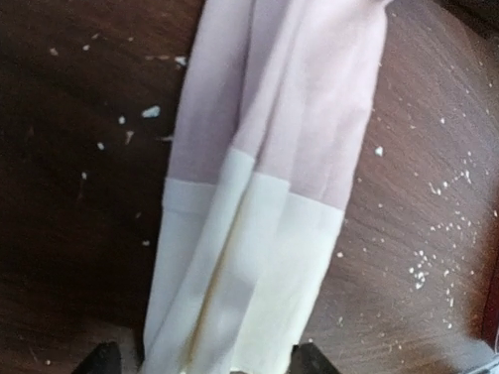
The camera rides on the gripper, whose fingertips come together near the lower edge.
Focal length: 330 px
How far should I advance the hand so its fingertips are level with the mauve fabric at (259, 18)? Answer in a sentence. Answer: The approach-axis offset between the TCP and the mauve fabric is 5.1 centimeters.
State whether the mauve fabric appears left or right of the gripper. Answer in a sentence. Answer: Relative to the gripper, the mauve fabric is on the right.
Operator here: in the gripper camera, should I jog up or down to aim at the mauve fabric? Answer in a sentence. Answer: In this camera frame, the fingers aim at the mauve fabric once they move up.
